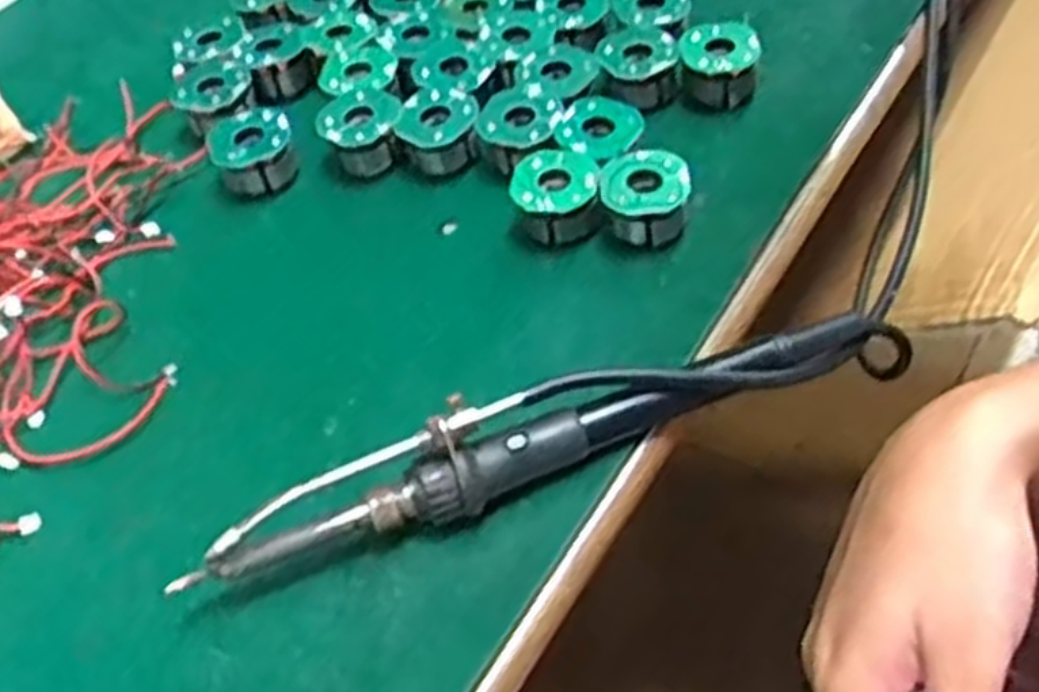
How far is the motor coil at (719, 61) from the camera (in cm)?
42.2
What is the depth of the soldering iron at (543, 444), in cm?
31.4
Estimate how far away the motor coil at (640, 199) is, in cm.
37.9
